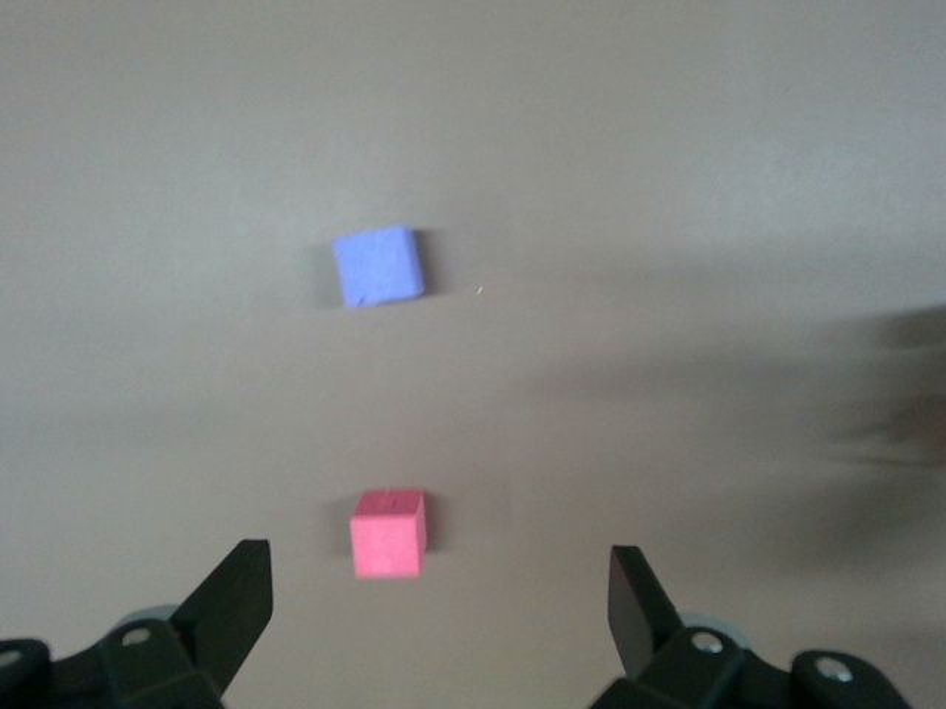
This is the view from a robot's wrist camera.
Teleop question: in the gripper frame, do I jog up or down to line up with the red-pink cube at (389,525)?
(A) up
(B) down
(B)

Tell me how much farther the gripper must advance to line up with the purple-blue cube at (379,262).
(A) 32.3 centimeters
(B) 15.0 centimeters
(A)

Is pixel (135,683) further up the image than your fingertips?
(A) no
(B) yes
(A)

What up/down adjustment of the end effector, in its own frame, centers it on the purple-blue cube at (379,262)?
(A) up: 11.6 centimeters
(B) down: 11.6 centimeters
(A)

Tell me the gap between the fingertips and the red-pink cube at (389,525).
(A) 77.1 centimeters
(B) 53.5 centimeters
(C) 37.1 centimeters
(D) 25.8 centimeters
(C)

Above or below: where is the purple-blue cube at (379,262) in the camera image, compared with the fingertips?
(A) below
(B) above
(B)

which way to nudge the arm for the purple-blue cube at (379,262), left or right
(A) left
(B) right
(A)

